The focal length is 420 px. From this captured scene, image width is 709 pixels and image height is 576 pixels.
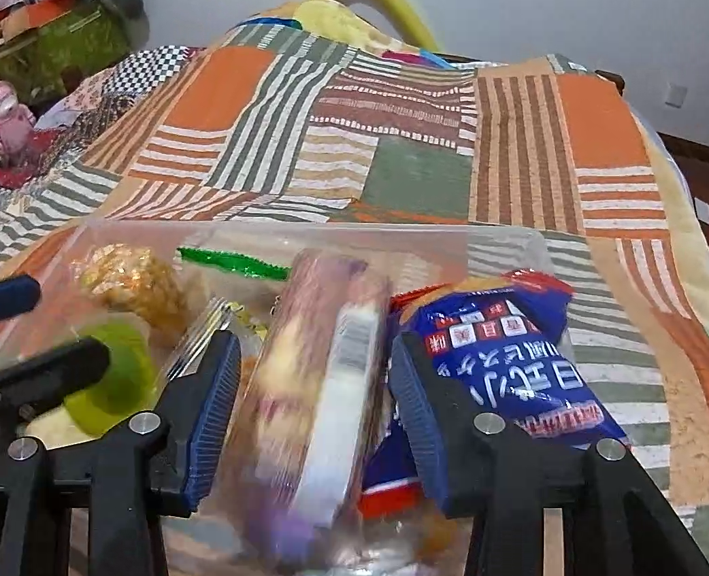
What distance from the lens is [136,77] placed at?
0.81 m

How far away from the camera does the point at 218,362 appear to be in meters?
0.10

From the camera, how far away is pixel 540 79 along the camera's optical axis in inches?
19.47

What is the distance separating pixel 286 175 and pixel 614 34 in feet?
4.55

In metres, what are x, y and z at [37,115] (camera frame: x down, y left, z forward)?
(-0.589, 1.117, 1.084)

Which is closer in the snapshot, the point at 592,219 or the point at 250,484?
the point at 250,484

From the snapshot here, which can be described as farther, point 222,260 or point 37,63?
point 37,63

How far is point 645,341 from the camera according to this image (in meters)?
0.21

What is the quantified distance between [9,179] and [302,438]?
94.7cm

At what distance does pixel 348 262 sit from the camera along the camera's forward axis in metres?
0.19

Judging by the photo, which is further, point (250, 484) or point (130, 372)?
point (130, 372)

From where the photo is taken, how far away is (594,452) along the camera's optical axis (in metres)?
0.07

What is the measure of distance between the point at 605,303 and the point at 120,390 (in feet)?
0.98

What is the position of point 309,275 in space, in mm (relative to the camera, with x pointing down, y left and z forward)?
(-5, 19, 176)

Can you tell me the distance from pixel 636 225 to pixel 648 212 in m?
0.03

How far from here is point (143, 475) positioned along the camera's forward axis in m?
0.06

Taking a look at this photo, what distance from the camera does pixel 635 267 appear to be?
1.096 ft

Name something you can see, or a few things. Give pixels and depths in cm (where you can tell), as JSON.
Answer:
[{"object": "pink toy", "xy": [9, 118], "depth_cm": 69.0}, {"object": "wrapped yellow-orange snack", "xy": [135, 281], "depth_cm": 18.0}, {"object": "blue chip bag", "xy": [516, 377], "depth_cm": 11.1}, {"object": "long clear-wrapped biscuit roll", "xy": [319, 404]}]
